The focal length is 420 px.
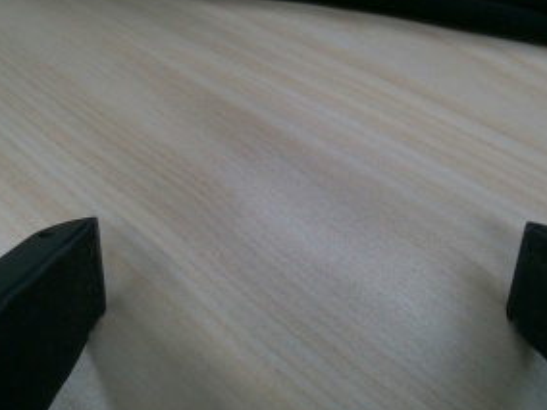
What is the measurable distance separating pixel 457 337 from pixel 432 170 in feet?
0.147

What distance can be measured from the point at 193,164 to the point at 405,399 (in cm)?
7.8

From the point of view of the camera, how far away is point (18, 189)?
0.366 feet

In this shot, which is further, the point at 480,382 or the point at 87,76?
the point at 87,76

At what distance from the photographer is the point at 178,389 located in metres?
0.091

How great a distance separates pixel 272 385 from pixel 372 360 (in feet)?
0.075

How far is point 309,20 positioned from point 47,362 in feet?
0.415

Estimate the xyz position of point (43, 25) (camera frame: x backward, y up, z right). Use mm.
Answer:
(-139, 61, -78)

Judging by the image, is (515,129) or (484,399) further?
(515,129)

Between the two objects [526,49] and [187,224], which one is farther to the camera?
[526,49]

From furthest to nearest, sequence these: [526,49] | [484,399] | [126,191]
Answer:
[526,49] > [126,191] > [484,399]

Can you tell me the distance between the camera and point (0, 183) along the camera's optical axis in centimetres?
11.2

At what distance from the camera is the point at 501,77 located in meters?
0.132

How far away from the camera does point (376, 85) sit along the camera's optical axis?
13.0 cm

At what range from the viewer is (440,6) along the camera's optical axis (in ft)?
0.447

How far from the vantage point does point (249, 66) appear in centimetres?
13.2

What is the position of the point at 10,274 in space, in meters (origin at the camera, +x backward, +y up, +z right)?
(-0.060, -0.010, -0.038)

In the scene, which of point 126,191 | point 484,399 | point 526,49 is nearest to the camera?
point 484,399

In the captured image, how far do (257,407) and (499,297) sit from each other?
6.3 cm

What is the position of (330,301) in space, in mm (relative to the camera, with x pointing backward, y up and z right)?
(-100, -23, 13)

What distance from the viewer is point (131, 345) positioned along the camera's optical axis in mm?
95

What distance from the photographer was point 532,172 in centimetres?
11.7
